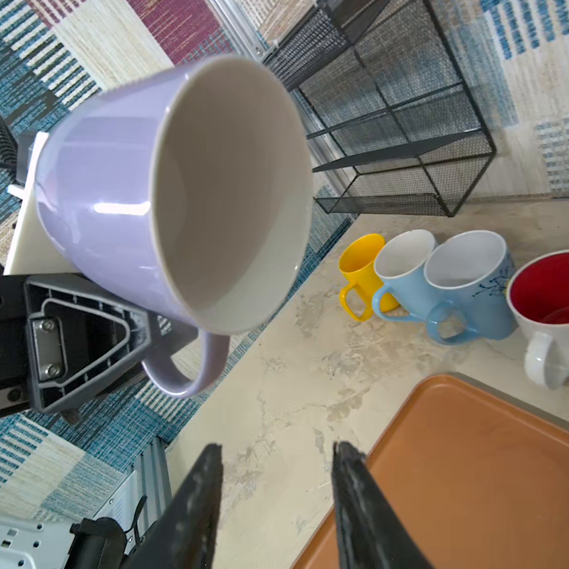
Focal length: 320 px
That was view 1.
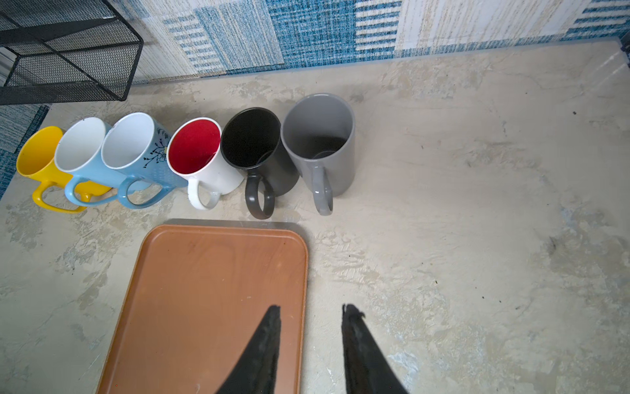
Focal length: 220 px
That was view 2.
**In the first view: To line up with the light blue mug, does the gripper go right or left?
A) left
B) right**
B) right

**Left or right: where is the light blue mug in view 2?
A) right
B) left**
B) left

